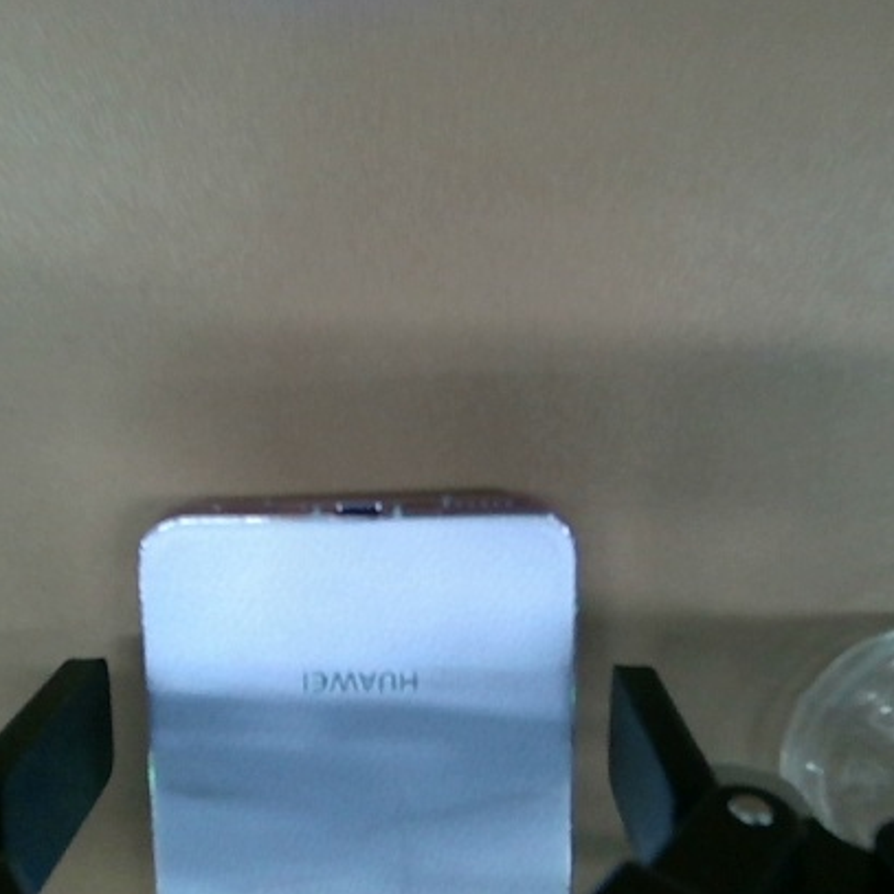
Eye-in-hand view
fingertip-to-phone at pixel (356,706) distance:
0.02 m
